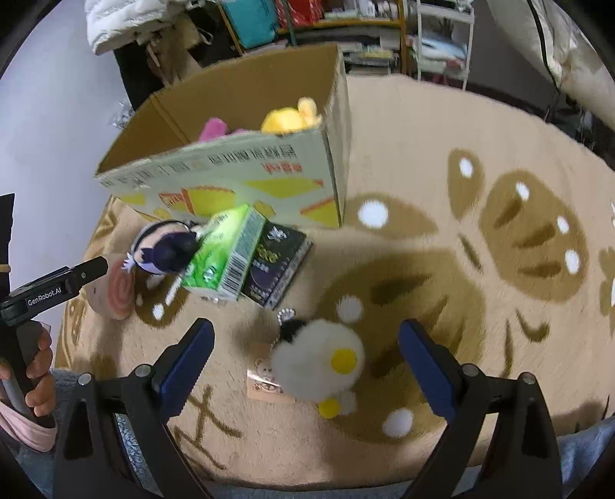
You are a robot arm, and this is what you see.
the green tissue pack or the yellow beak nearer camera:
The yellow beak.
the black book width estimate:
3.8 centimetres.
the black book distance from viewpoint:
17.6 centimetres.
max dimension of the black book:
6.3 centimetres.
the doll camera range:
16.1 centimetres.
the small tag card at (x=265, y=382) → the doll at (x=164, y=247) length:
13.4 centimetres.
